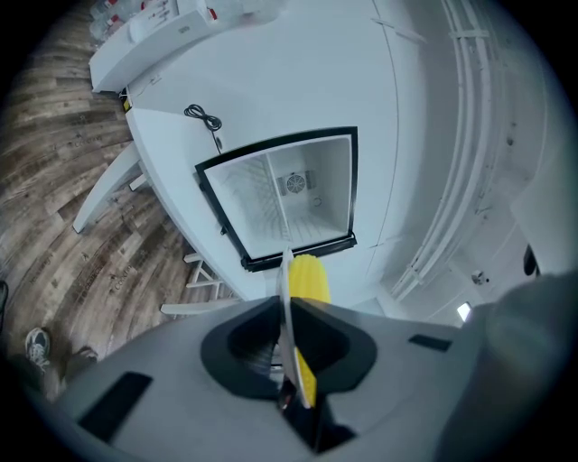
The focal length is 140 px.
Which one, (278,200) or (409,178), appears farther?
(409,178)

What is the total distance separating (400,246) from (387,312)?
53.44 inches

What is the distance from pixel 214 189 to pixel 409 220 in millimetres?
2261

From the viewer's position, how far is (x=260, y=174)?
0.547 meters

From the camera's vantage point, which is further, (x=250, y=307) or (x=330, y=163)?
(x=330, y=163)

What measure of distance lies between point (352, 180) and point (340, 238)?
0.806 feet

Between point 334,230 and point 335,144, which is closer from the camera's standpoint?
point 335,144

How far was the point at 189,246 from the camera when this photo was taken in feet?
3.696

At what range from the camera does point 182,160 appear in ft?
0.948

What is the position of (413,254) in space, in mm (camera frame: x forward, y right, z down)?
(2098, 2446, 467)

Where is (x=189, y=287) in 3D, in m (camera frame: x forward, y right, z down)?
(0.971, -0.851, 0.485)

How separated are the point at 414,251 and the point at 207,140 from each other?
10.666 ft

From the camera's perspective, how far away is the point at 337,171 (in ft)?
1.480

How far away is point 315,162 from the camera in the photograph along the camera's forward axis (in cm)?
54.5

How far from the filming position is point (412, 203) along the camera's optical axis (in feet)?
4.485

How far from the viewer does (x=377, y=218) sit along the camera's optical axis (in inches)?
56.53

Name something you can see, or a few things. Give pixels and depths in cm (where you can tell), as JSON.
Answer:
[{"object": "corn", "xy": [311, 278]}, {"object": "small white fridge", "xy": [289, 195], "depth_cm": 62.6}, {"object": "plate", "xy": [287, 298]}]

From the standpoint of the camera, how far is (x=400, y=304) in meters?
2.075
